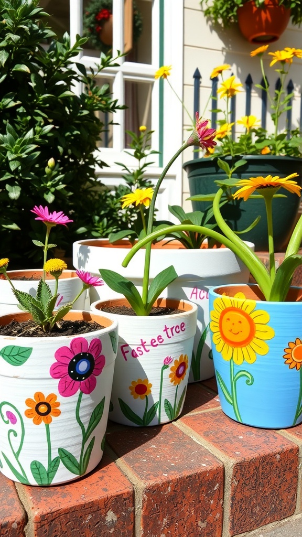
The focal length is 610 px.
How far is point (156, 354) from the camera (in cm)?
72.3
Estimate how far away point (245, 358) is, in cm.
72.1
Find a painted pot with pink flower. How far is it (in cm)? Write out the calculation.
Pixel: (151, 361)
Endpoints: (142, 426), (160, 298)
Span in the image = sqrt((160 - 142)**2 + (426 - 298)**2) = 129 px
True span ~ 15.4 cm
Distance = focal length * true span / span in the image = 610 * 15.4 / 129 = 72.8 cm
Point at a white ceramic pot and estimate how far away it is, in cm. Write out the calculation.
Pixel: (182, 287)
Endpoints: (76, 242), (245, 282)
Span in the image = sqrt((245 - 76)**2 + (282 - 242)**2) = 174 px
True span ~ 23.7 cm
Distance = focal length * true span / span in the image = 610 * 23.7 / 174 = 83.1 cm
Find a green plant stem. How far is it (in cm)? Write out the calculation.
Pixel: (151, 224)
Endpoints: (143, 303), (185, 142)
Span in the image = sqrt((185 - 143)**2 + (303 - 142)**2) = 166 px
True span ~ 20.7 cm
Distance = focal length * true span / span in the image = 610 * 20.7 / 166 = 76.1 cm
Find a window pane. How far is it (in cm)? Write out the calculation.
Pixel: (137, 107)
Endpoints: (127, 146), (139, 82)
Span in the image = sqrt((139 - 127)**2 + (146 - 82)**2) = 65 px
True span ~ 23.6 cm
Distance = focal length * true span / span in the image = 610 * 23.6 / 65 = 221.5 cm
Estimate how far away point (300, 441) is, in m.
0.71
